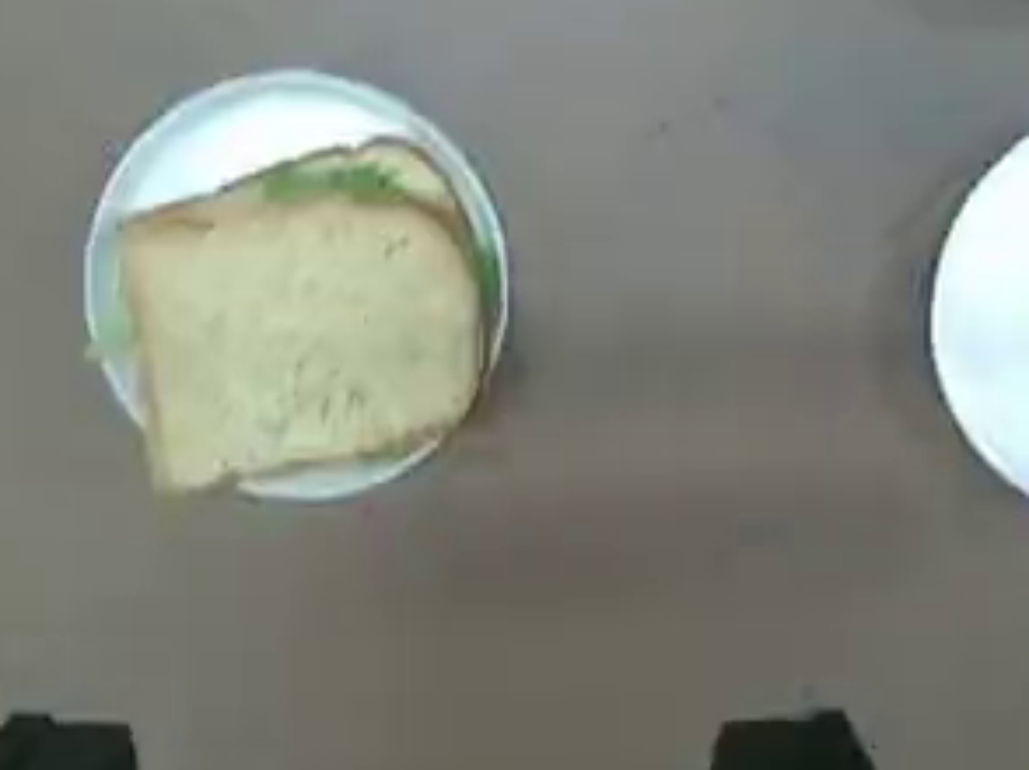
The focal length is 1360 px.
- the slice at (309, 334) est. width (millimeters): 143
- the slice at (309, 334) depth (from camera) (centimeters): 57.2
